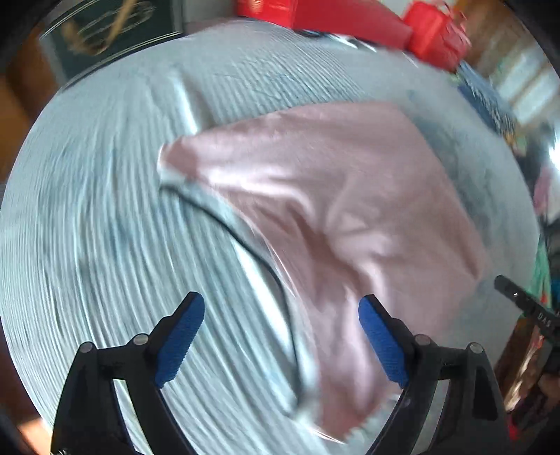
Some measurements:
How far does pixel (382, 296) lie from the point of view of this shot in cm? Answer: approximately 15.6 cm
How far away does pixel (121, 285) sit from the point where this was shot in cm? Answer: approximately 15.7 cm
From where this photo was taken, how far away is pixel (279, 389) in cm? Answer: approximately 15.3 cm
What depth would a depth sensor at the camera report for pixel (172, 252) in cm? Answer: approximately 17.4 cm
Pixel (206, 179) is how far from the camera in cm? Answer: approximately 18.6 cm
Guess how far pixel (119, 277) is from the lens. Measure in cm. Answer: approximately 15.8 cm
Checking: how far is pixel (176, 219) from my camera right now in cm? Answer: approximately 18.3 cm
